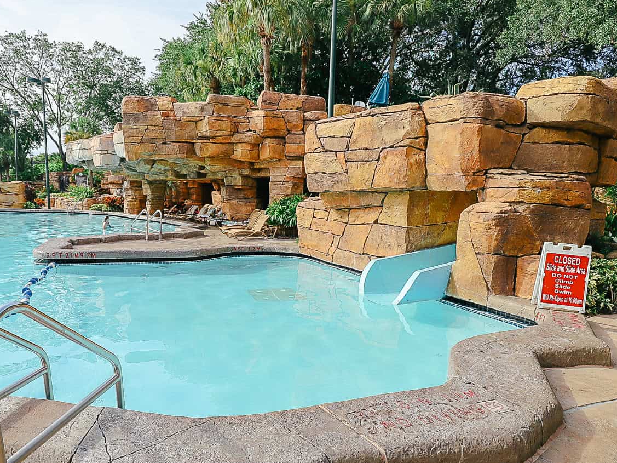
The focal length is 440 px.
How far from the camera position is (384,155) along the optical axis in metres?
7.62

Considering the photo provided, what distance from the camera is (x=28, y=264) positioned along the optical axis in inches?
335

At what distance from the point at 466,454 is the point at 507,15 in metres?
22.5

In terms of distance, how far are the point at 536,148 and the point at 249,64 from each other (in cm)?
1638

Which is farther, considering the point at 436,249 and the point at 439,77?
the point at 439,77

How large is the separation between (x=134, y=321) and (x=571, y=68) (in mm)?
22371

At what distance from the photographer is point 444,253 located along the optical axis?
7883 mm

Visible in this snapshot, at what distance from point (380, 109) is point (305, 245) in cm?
366

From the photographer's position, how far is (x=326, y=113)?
1364 centimetres

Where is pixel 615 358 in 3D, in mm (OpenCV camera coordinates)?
(2533, 1066, 3775)

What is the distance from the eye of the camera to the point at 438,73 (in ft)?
76.5

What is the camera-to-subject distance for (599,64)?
19.9 metres

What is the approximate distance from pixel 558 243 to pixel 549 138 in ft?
6.57

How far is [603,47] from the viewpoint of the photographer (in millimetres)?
17409

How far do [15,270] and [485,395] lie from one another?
8.66 meters

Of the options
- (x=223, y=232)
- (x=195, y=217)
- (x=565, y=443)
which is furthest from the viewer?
(x=195, y=217)

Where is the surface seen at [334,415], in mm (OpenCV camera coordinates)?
(135, 1004, 2326)

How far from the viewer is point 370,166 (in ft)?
25.9

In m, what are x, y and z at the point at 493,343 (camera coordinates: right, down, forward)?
(1.47, 0.91, 3.57)

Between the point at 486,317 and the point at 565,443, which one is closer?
the point at 565,443

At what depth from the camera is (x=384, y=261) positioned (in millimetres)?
7106

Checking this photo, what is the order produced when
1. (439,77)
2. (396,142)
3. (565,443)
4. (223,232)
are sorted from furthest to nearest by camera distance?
(439,77), (223,232), (396,142), (565,443)

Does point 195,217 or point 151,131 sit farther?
point 195,217
